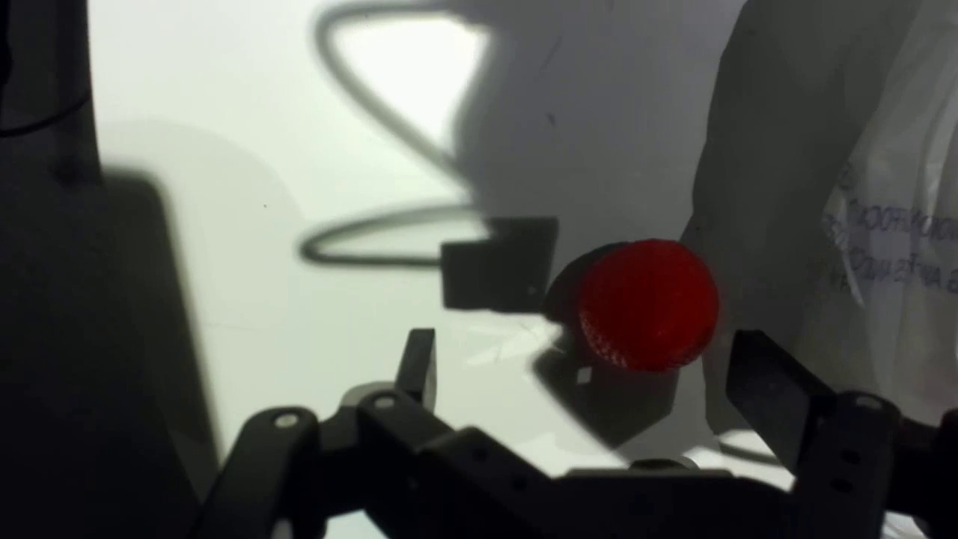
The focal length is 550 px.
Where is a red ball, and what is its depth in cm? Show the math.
Position in the image: (647, 293)
Edge pixels: (578, 305), (718, 305)
Span in the image = 718 − 578 = 140 px
Actual span ≈ 4.5 cm
Depth = focal length × actual span / span in the image = 550 × 4.5 / 140 = 17.7 cm
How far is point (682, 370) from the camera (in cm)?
22.1
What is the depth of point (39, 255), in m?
0.23
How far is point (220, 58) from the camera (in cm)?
19.1
